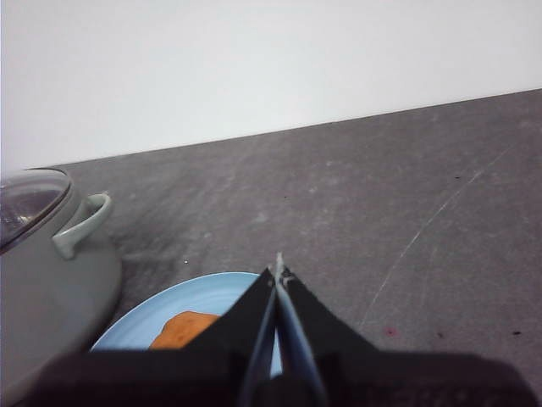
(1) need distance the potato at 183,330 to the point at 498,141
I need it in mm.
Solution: About 488 mm apart.
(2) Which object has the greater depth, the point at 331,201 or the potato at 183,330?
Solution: The point at 331,201 is deeper.
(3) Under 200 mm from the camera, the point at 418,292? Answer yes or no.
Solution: no
